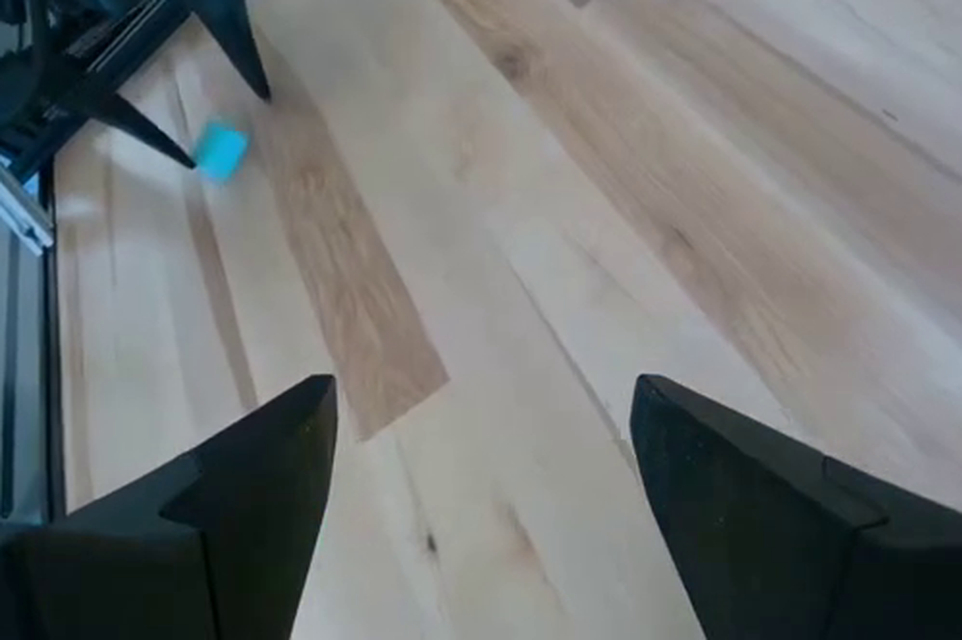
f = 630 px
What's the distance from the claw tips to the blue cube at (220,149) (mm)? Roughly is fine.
Distance is 325 mm.

